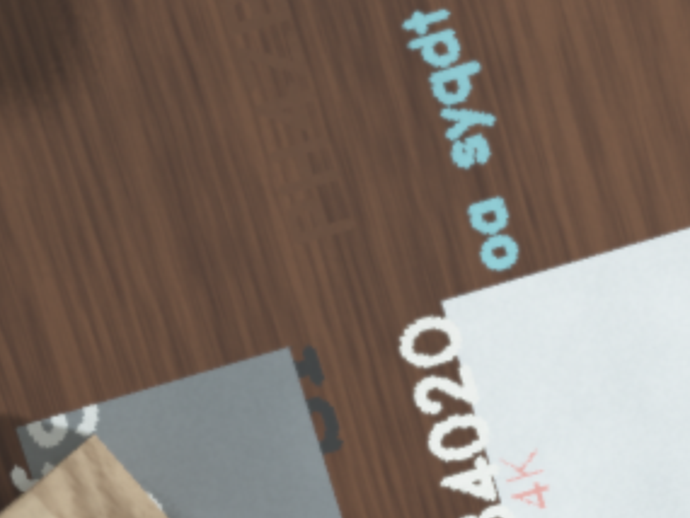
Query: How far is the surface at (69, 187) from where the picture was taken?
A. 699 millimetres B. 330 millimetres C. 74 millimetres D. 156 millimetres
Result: D
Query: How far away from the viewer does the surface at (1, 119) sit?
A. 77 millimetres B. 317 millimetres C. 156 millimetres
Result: C
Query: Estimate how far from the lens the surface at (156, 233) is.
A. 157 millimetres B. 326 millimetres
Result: A
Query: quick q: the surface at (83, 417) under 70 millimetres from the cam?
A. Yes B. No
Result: B
